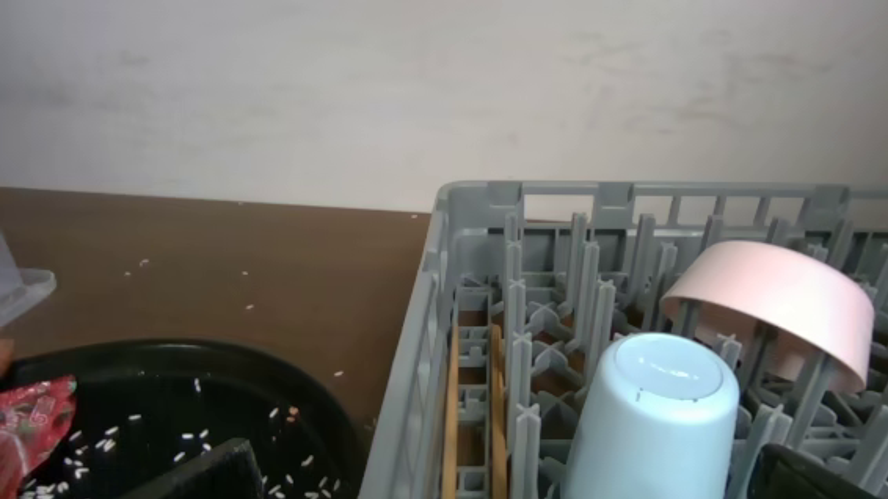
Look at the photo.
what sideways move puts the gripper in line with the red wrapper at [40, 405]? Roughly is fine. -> 30 centimetres left.
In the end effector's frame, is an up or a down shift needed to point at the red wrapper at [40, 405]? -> Down.
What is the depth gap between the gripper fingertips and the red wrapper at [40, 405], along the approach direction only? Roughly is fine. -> 19 centimetres.
